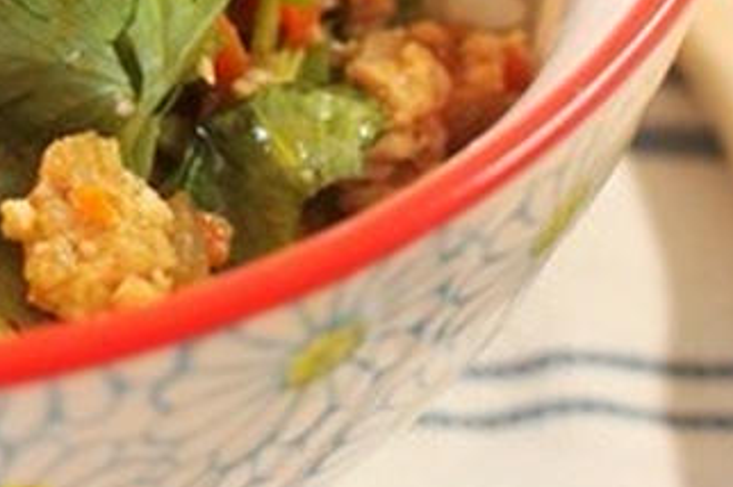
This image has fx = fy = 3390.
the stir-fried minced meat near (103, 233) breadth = 0.7 inches
